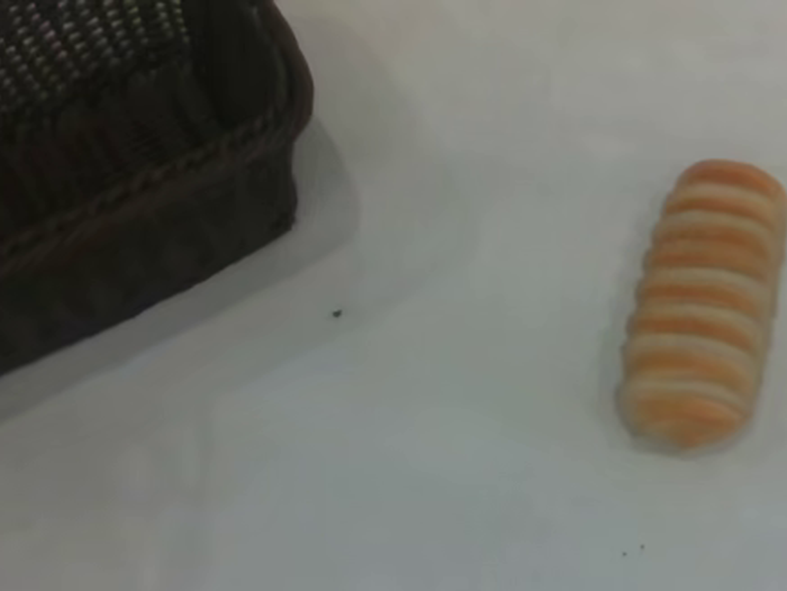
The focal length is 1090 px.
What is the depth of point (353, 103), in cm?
61.2
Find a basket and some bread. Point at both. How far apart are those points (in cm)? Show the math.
Basket: pixel (90, 152), depth ≈ 59.3 cm
Bread: pixel (706, 292), depth ≈ 49.2 cm
Difference across the image ≈ 32.1 cm
Depth difference = 59.3 − 49.2 = 10.1 cm
Total distance = √(difference across the image² + depth difference²) = √(32.1² + 10.1²) = 33.7 cm
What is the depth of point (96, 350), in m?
0.56
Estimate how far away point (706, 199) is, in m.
0.51
